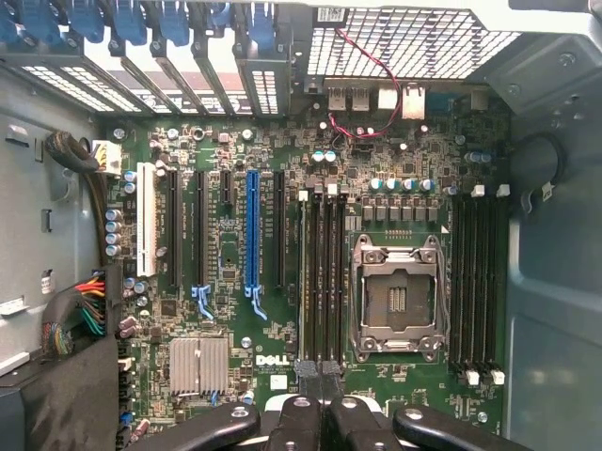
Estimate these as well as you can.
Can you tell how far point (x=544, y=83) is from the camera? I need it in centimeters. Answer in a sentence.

Point (x=544, y=83) sits 21.4 centimeters from the camera.

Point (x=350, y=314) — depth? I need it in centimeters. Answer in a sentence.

Along the camera's viewing axis, point (x=350, y=314) is 30.0 centimeters out.

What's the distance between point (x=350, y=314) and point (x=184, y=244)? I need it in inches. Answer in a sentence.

The estimated distance from point (x=184, y=244) to point (x=350, y=314) is 5.7 inches.

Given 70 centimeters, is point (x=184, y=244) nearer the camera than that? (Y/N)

Y

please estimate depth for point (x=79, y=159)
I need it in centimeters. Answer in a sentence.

From the lens, point (x=79, y=159) is about 23.7 centimeters away.

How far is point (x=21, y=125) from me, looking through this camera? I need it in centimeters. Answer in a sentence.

Measured from the camera, point (x=21, y=125) is 20.9 centimeters away.

